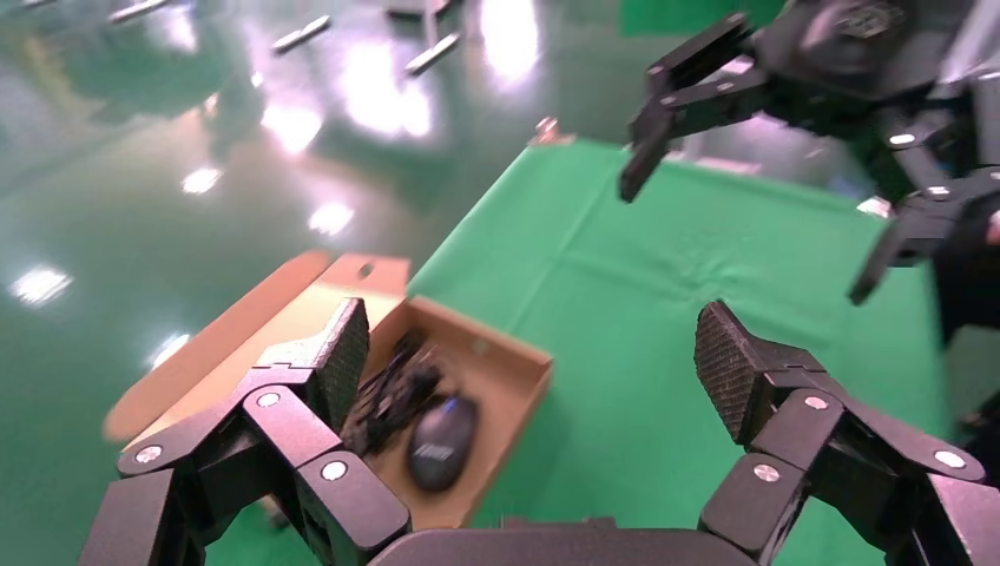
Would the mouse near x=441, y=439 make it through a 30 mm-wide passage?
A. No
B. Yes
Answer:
A. No
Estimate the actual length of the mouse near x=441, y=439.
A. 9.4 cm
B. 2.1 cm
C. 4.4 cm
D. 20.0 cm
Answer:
A. 9.4 cm
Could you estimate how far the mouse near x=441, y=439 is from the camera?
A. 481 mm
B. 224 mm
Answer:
A. 481 mm
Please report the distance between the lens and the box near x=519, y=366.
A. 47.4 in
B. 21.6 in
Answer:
B. 21.6 in
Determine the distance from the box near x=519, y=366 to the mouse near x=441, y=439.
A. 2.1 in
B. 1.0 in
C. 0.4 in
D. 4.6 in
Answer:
D. 4.6 in
